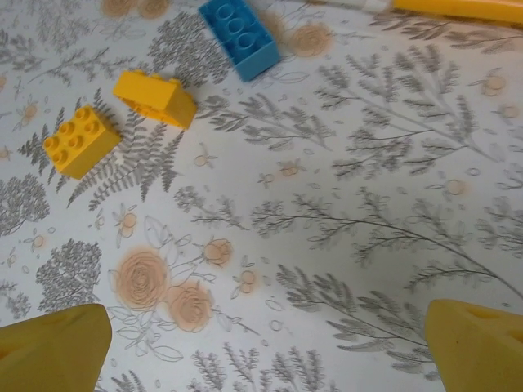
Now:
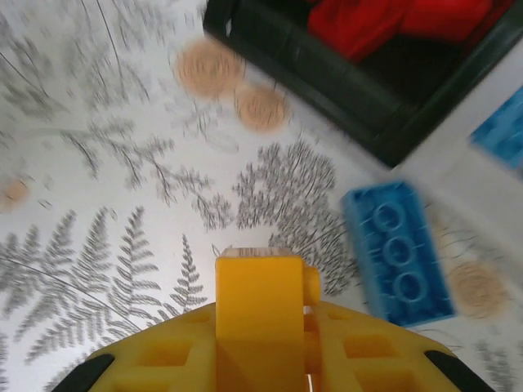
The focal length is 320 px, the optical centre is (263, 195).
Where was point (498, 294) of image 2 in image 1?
[325, 36]
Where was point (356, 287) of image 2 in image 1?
[233, 71]
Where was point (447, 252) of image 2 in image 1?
[287, 27]
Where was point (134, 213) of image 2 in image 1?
[96, 93]
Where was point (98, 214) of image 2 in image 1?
[77, 102]
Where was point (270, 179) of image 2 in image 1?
[168, 39]
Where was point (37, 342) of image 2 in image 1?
[60, 180]
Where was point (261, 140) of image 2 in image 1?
[158, 22]
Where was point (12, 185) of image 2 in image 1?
[28, 110]
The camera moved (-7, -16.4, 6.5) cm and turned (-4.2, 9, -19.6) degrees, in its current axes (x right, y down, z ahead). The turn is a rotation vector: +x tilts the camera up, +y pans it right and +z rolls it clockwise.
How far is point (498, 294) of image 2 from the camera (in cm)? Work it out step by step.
Match in image 1: (325, 36)
Lens distortion: small
Without the rotation = (325, 36) rotated by (4.2, -9, 19.6) degrees = (330, 34)
Parallax in y = 34 - 294 = -260 px
Pixels from centre = 34 - 195 = -161 px
Depth = (focal length × move down - pixels from centre × move ahead) / parallax = (320 × (-16.4) - (-161) × 6.5) / (-260) = (-5248 - (-1046.5)) / (-260) = -4201.5 / (-260) = 16.2 cm
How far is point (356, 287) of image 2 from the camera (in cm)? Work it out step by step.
Match in image 1: (233, 71)
Lens distortion: small
Without the rotation = (233, 71) rotated by (4.2, -9, 19.6) degrees = (231, 29)
Parallax in y = 29 - 287 = -258 px
Pixels from centre = 29 - 195 = -166 px
Depth = (focal length × move down - pixels from centre × move ahead) / parallax = (320 × (-16.4) - (-166) × 6.5) / (-258) = (-5248 - (-1079)) / (-258) = -4169 / (-258) = 16.2 cm
